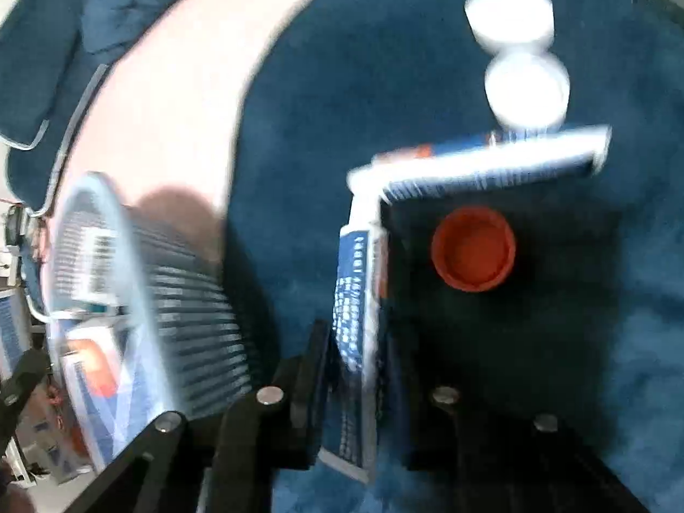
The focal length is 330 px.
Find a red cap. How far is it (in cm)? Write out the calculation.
Position in the image: (473, 249)
Opposite edges: (473, 205), (473, 293)
Apparent span = 293 - 205 = 88 px
Real span: about 2.9 cm
Depth = focal length * real span / apparent span = 330 * 2.9 / 88 = 10.9 cm
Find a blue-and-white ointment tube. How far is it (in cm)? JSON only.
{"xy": [355, 320], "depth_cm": 10.2}
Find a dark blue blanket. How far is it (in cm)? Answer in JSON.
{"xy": [629, 314], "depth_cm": 8.2}
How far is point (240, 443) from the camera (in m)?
0.06
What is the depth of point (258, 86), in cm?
17.9
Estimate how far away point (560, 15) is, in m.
0.09
